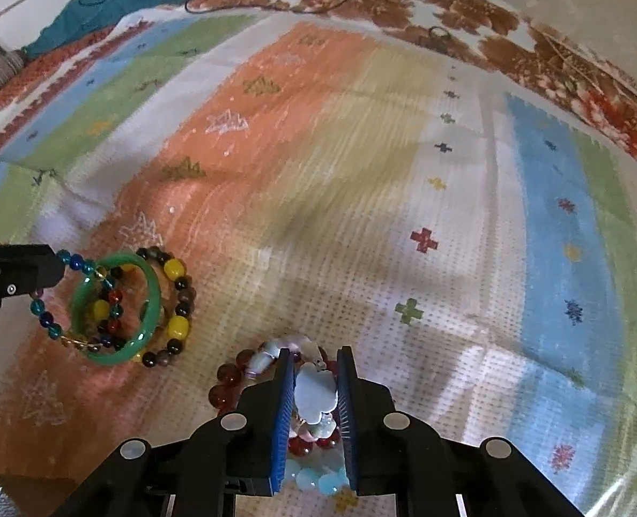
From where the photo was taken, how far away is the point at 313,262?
20.3 centimetres

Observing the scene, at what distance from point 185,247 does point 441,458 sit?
0.646 ft

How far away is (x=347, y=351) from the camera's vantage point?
0.119m

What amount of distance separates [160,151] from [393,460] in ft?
0.918

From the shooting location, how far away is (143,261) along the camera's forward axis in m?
0.192

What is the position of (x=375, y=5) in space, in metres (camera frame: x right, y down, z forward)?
(0.103, -0.473, 0.473)

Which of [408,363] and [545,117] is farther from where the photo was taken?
[545,117]

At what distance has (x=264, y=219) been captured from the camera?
0.220 m

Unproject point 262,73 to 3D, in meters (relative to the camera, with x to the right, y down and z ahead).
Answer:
(-0.061, -0.206, 0.321)

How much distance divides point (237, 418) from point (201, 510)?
0.030 meters

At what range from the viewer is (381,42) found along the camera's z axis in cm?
39.6

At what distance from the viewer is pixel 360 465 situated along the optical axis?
0.064 metres

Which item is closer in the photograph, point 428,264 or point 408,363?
point 408,363

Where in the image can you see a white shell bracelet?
(316, 389)

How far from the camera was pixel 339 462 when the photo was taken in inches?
5.78

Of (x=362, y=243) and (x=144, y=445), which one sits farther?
(x=362, y=243)

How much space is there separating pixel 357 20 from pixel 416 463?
0.586 m

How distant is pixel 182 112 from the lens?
0.917 feet
